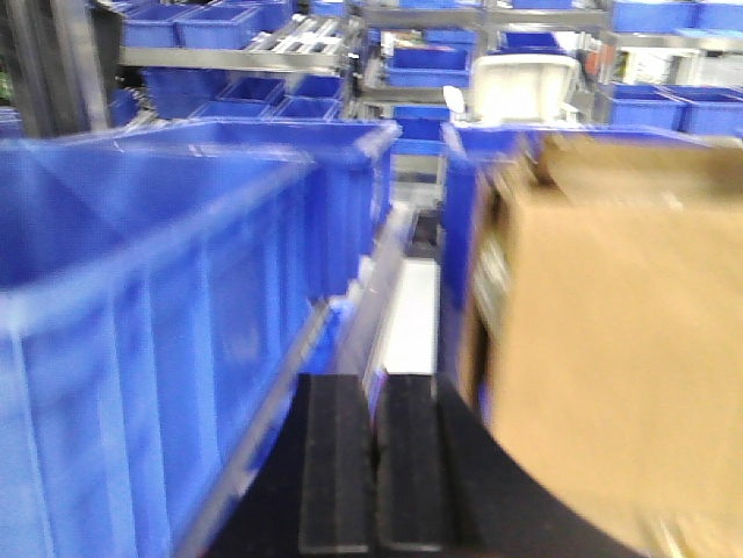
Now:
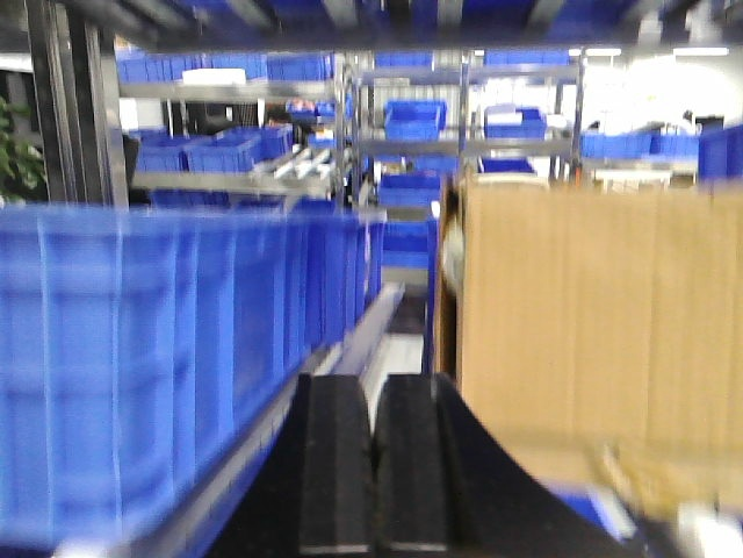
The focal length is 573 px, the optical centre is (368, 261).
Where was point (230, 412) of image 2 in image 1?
[216, 433]
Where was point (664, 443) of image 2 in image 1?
[737, 522]
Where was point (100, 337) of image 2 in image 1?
[14, 455]
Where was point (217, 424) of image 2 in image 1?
[199, 459]
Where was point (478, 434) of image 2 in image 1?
on the gripper
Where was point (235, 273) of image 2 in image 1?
[210, 283]
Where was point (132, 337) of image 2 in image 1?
[62, 442]
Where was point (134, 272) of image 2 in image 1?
[50, 372]
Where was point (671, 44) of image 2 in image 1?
out of view
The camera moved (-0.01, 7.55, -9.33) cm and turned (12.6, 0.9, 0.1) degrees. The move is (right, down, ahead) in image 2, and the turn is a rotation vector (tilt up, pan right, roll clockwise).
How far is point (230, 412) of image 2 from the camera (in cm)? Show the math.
Match in image 1: (216, 433)
Lens distortion: small
With the camera's turn undone = (216, 433) rotated by (-12.6, -0.9, -0.1) degrees = (191, 584)
Disparity in y = 584 − 412 = 172 px
Pixels from centre = 584 − 261 = 323 px
Depth = (focal length × move down − pixels from centre × move ahead) ÷ disparity = (573 × 7.55 − 323 × (-9.33)) ÷ 172 = (4326.15 − (-3013.59)) ÷ 172 = 7339.74 ÷ 172 = 42.7 cm
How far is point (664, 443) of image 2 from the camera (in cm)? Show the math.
Match in image 1: (737, 522)
Lens distortion: small
With the camera's turn undone = (737, 522) rotated by (-12.6, -0.9, -0.1) degrees = (775, 689)
Disparity in y = 689 − 443 = 246 px
Pixels from centre = 689 − 261 = 428 px
Depth = (focal length × move down − pixels from centre × move ahead) ÷ disparity = (573 × 7.55 − 428 × (-9.33)) ÷ 246 = (4326.15 − (-3993.24)) ÷ 246 = 8319.39 ÷ 246 = 33.8 cm
